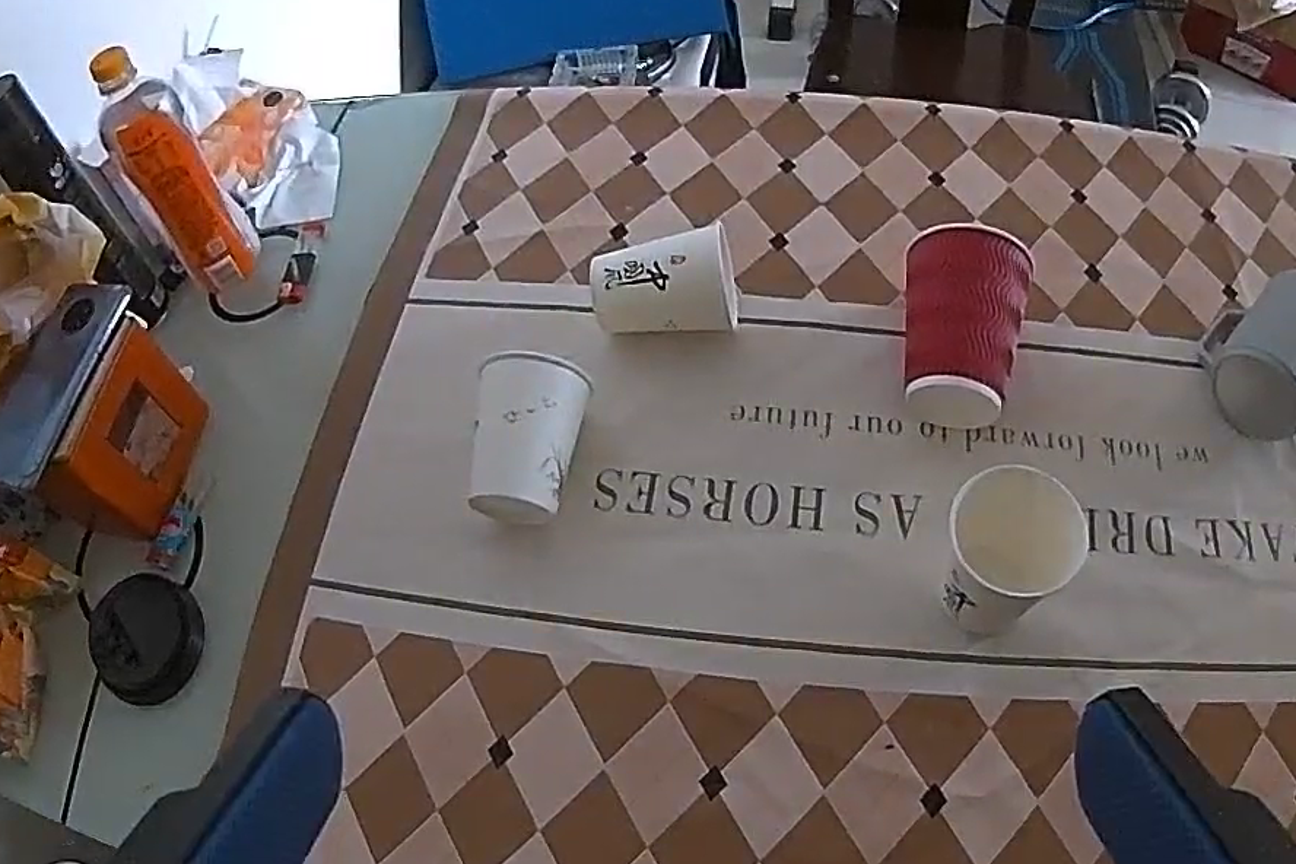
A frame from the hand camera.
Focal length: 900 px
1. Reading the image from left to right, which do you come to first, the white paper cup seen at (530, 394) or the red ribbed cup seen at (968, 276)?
the white paper cup
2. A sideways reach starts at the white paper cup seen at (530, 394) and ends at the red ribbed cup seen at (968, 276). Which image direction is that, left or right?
right
